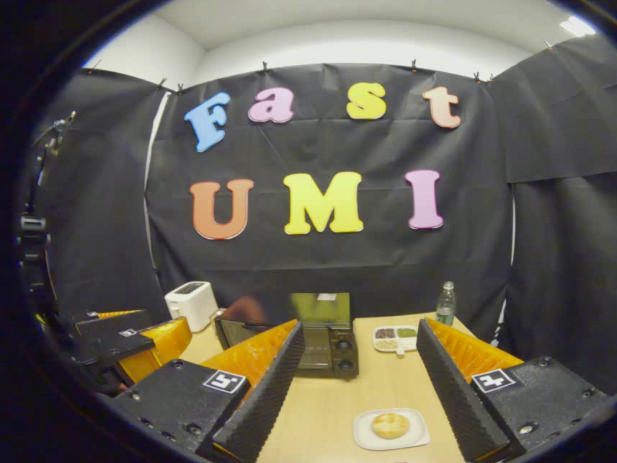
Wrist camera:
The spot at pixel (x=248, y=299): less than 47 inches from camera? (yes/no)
yes

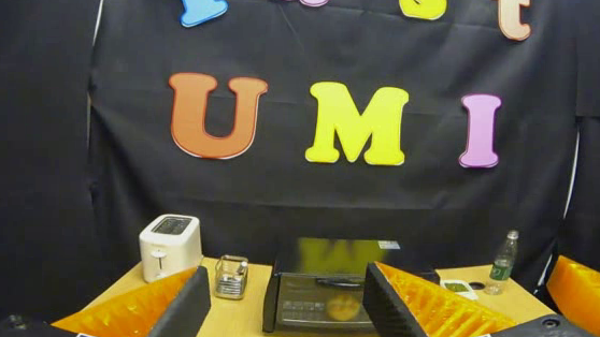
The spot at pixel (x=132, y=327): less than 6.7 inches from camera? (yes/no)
yes

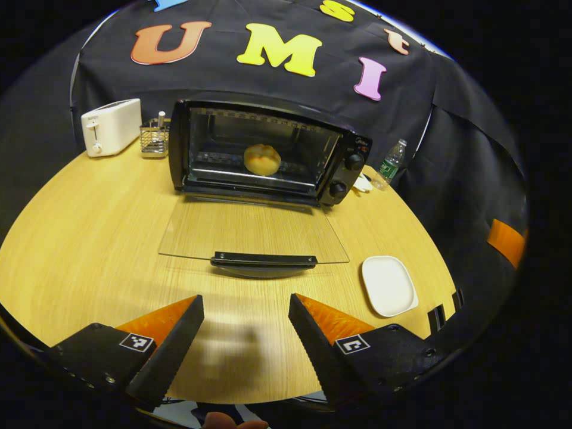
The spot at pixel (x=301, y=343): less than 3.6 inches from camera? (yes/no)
no

